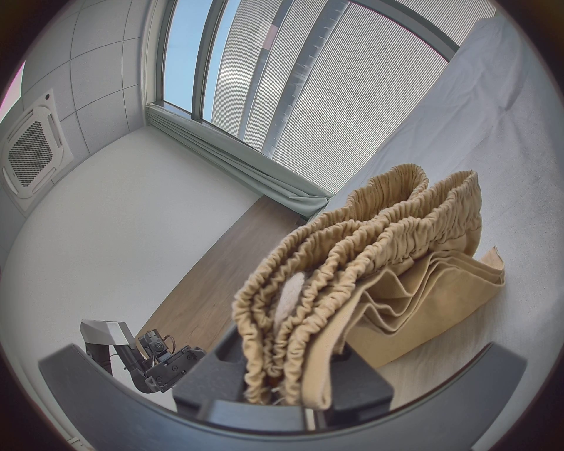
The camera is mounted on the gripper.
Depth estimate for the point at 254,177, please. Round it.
I'd estimate 122cm.
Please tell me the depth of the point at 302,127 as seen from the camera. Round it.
Roughly 95cm from the viewpoint.
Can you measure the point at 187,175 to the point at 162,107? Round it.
Approximately 107cm.
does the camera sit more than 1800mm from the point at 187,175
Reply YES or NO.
NO
